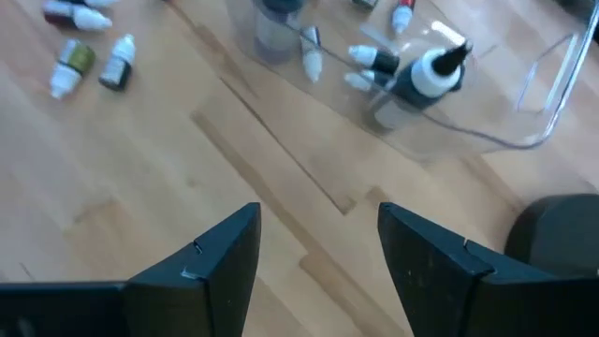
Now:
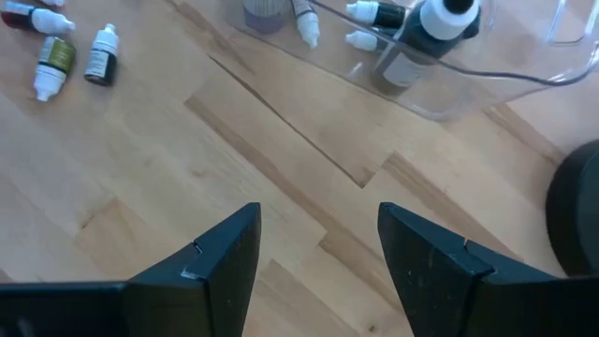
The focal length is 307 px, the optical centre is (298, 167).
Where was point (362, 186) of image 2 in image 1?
[344, 214]
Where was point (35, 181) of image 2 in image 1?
[34, 172]
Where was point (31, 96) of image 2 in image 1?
[45, 92]
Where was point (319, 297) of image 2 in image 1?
[293, 313]
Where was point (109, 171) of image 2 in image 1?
[108, 171]
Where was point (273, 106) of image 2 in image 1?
[272, 130]
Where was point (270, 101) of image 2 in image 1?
[269, 125]
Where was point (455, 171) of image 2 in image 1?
[429, 209]
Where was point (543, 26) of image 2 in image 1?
[516, 90]
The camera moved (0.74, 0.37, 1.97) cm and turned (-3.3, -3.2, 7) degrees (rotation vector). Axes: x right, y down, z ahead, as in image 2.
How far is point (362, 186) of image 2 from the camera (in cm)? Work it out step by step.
Match in image 1: (344, 214)
Lens distortion: small
With the camera's turn undone = (344, 214) rotated by (3.3, 3.2, -7) degrees = (366, 189)
Parallax in x = 366 - 362 = 4 px, too small to triangulate
Depth by eye ≈ 24.9 cm
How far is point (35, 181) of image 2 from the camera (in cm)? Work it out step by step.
Match in image 1: (34, 172)
Lens distortion: small
With the camera's turn undone = (34, 172) rotated by (3.3, 3.2, -7) degrees = (64, 184)
Parallax in x = 64 - 35 = 29 px
Pixels from centre = 64 - 298 = -234 px
Depth = (focal length × move right - pixels from centre × move ahead) / parallax = (307 × 0.74 - (-234) × 1.97) / 29 = (227.18 - (-460.98)) / 29 = 688.16 / 29 = 23.7 cm
